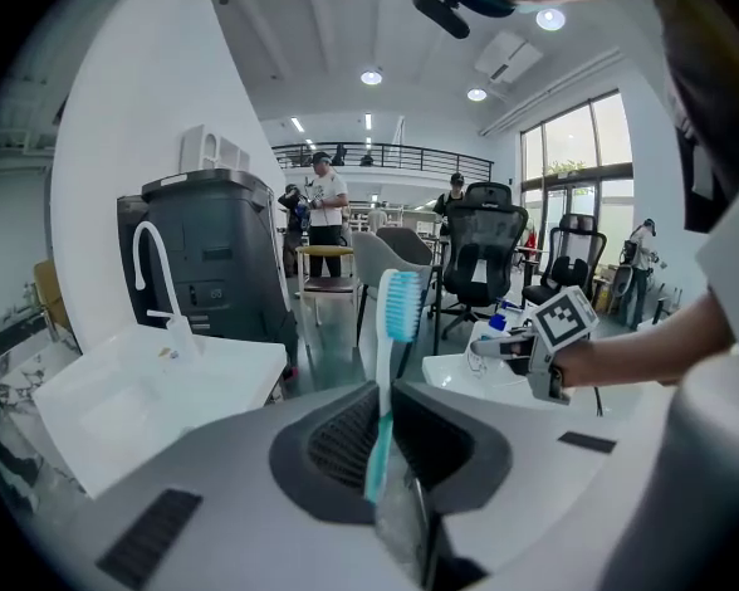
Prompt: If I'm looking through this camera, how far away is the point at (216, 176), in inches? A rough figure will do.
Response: 20 in

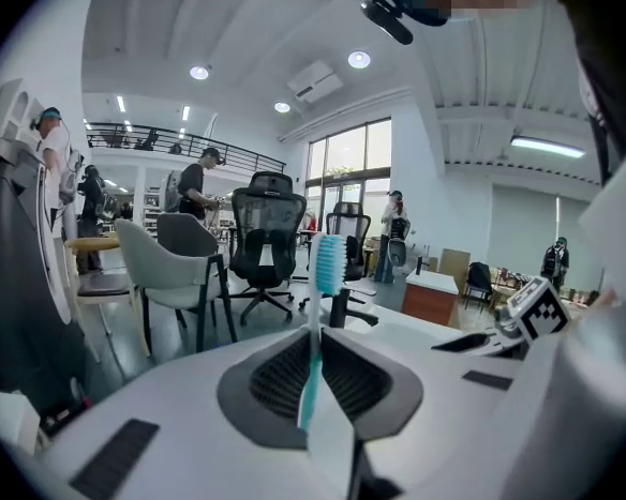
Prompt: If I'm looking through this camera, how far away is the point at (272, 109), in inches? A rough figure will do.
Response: 188 in

